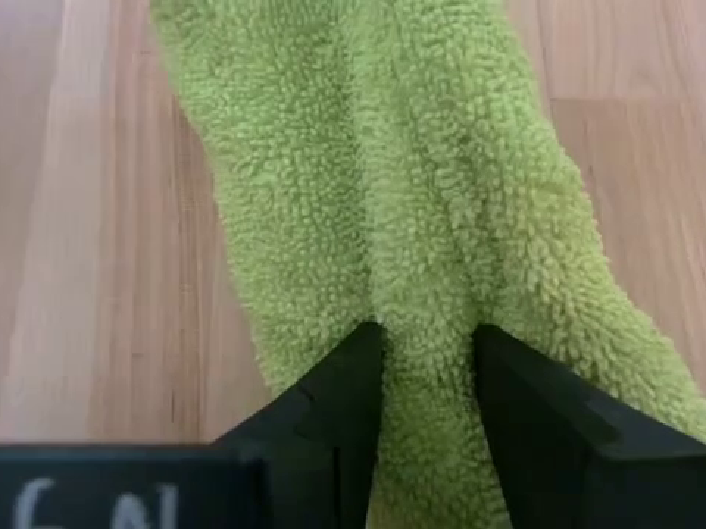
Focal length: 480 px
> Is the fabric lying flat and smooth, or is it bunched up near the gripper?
Bunched up
> I'd like the distance from the camera to the point at <78, 115>. Tell me briefly.
About 13.3 centimeters from the camera.
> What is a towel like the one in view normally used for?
It is normally used for drying or wiping things.
> quick q: the green towel seen at <427, 300> under 8 centimeters from the cam? Yes or no?
No
> In three-dimensional space, how far apart are the point at <78, 115> and the green towel seen at <427, 300>? Tell me briefly.
approx 10.5 centimeters
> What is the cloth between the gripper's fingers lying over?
The cloth is over a wooden surface.
